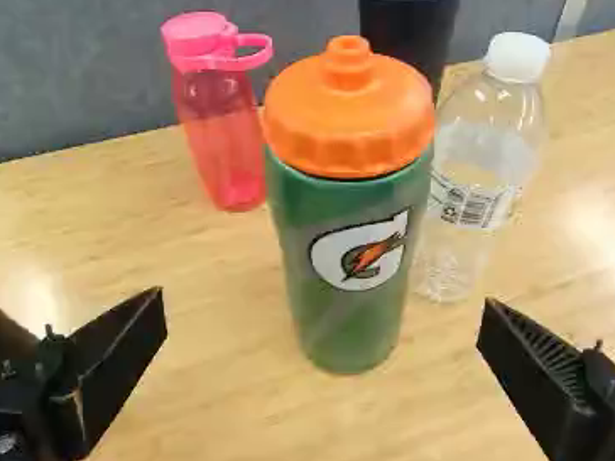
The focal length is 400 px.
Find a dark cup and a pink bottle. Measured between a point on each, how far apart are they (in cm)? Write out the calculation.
Dark cup: pixel (409, 21), depth ≈ 31.9 cm
Pink bottle: pixel (223, 130), depth ≈ 33.1 cm
Difference across the image ≈ 17.3 cm
Depth difference = 33.1 - 31.9 = 1.2 cm
Straight-line distance = sqrt(difference across the image^2 + depth difference^2) = sqrt(17.3^2 + 1.2^2) = 17.3 cm
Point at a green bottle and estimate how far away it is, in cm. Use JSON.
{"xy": [345, 257], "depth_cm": 17.7}
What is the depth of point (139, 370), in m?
0.159
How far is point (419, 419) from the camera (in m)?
0.252
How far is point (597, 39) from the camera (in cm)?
60.4
